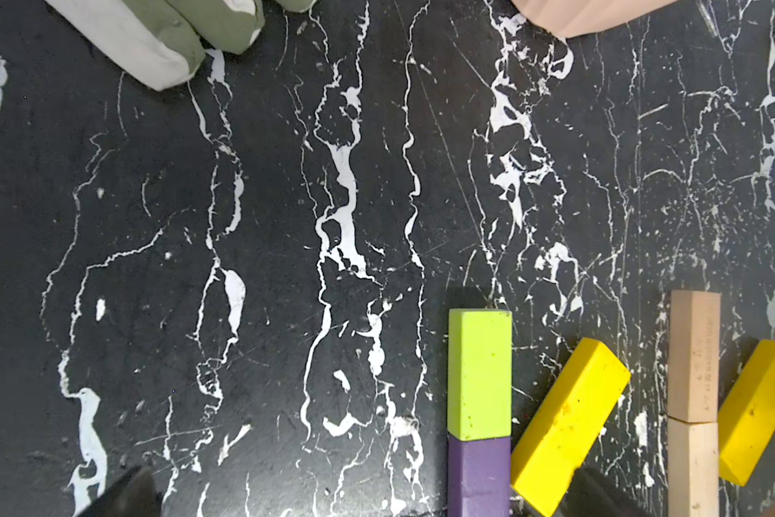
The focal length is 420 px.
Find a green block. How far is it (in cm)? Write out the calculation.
Location: (479, 330)
Endpoints: (448, 375), (510, 375)
Size in pixels = 510 − 448 = 62 px
True size ≈ 3.3 cm
Distance from the camera = focal length × true size ÷ size in pixels = 420 × 3.3 ÷ 62 = 22.4 cm
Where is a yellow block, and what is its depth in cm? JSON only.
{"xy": [752, 410], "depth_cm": 27.2}
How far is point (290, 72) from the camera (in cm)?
20.4
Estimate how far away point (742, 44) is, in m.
0.300
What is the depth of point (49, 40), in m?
0.175
